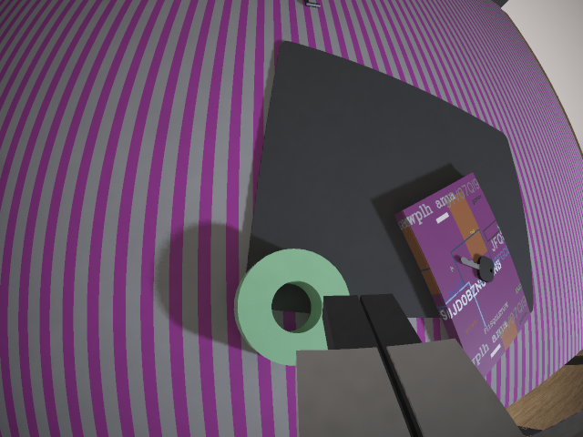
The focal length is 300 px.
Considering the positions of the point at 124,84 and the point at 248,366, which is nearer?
the point at 248,366

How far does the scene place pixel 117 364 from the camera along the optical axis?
0.151m

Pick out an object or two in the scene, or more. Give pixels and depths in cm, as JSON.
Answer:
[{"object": "book", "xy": [457, 284], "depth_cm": 22.8}, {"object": "key", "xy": [481, 267], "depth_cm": 23.9}]

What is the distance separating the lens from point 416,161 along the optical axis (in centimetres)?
26.8

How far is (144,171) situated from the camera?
7.58 inches

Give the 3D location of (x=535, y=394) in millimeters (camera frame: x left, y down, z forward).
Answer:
(-1663, 1203, 1338)

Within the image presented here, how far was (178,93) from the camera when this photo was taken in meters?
0.218

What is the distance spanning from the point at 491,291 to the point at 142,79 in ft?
1.200

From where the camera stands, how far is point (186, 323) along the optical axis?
0.173 m

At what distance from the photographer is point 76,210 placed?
0.170 meters

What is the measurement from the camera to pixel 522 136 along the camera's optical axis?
0.378 m

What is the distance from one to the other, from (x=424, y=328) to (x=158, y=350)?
201 mm

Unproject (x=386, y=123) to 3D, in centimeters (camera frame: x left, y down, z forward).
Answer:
(-9.1, -9.1, 27.1)

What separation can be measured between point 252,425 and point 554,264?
1.430 ft

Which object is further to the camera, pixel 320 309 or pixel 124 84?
pixel 124 84

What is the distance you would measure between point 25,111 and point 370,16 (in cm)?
40.9

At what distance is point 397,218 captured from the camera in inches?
9.38

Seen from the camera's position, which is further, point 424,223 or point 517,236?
point 517,236
